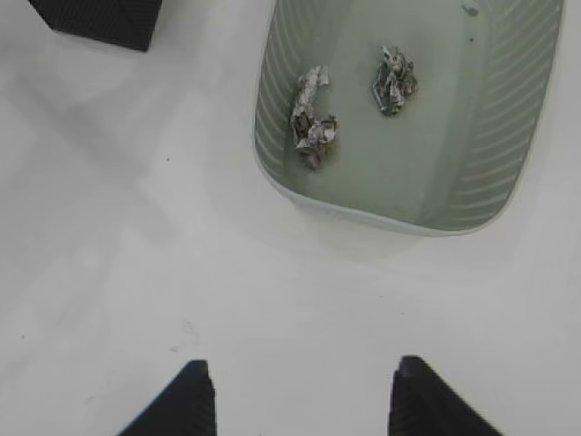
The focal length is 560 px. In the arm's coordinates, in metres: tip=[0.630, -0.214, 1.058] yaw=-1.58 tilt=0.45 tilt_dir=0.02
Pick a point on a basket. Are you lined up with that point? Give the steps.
Basket: at (511, 152)
Spot straight below the gripper: (296, 300)
Error right in the image ~ 0.125 m
Error up in the image ~ 0.091 m
Image right, in the arm's axes = (cos(yaw), sin(yaw)) = (cos(-1.58), sin(-1.58)) = (-0.009, -1.000)
Image up, in the arm's axes = (-sin(yaw), cos(yaw)) = (1.000, -0.009)
Move = error right * image right + error up * image up = 0.125 * (-0.009, -1.000) + 0.091 * (1.000, -0.009) = (0.090, -0.126) m
Goal = tip + move = (0.630, -0.214) + (0.090, -0.126) = (0.720, -0.340) m
Distance to move = sqrt(0.090**2 + (-0.126)**2) = 0.155 m
Lined up (within 0.02 m)? 0.155 >= 0.02, so no
